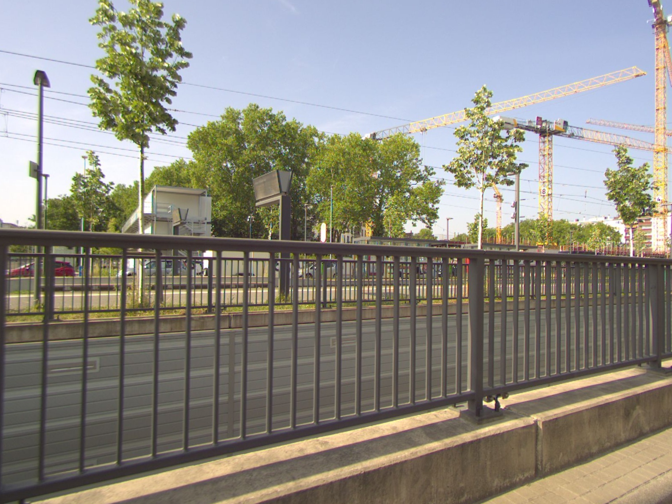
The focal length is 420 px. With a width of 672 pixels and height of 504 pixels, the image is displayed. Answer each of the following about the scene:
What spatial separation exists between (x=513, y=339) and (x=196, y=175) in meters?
49.8

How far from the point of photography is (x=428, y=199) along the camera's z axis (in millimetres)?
53153

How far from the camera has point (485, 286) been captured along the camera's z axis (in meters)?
2.74

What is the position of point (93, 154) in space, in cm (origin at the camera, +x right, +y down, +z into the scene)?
(-1268, -489, 2112)

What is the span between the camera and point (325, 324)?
28.3 feet

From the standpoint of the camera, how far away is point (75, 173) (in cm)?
2048

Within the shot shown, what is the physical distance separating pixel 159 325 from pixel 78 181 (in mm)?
17673

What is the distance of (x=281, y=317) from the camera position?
8.11m

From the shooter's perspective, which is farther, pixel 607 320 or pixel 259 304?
pixel 259 304

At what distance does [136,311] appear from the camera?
7.60 metres

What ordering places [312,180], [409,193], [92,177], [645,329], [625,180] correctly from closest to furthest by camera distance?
1. [645,329]
2. [625,180]
3. [92,177]
4. [409,193]
5. [312,180]

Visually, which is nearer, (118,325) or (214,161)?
(118,325)

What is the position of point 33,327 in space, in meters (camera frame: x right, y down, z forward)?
(-4.45, 1.07, 5.88)

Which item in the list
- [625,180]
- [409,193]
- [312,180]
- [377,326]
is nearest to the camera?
[377,326]

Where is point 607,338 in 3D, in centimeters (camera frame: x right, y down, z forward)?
(224, 69, 361)

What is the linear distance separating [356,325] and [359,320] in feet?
0.43

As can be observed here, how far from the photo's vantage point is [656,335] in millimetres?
4130

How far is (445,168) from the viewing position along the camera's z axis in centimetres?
1392

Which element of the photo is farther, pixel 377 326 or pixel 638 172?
pixel 638 172

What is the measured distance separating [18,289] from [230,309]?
12.2 meters

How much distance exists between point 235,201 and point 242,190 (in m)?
10.1

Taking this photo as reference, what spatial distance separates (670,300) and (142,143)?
8.33m

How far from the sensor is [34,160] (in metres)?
8.00
